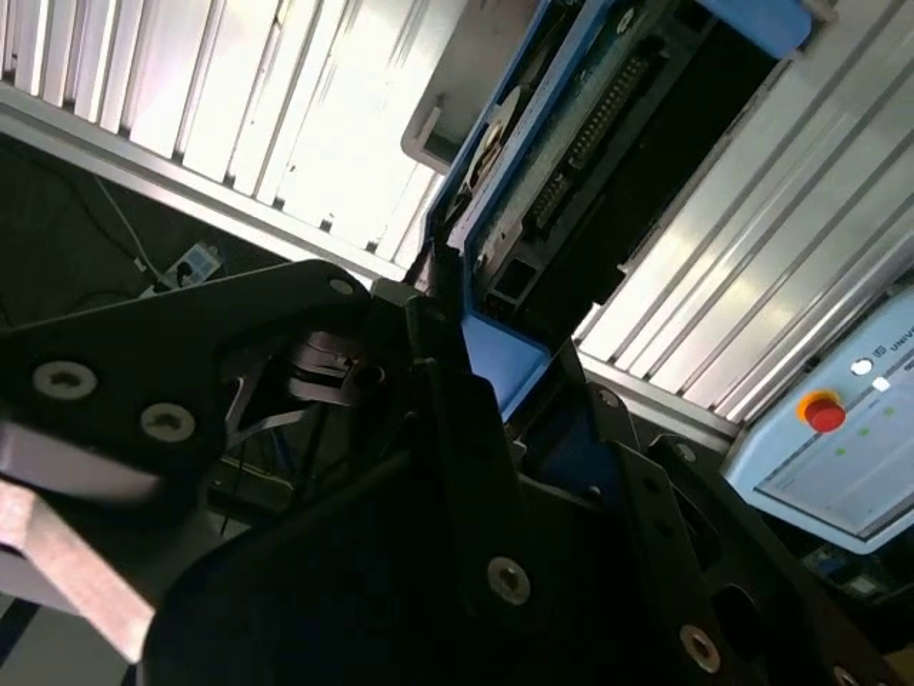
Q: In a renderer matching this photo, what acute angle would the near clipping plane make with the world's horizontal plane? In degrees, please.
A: 31
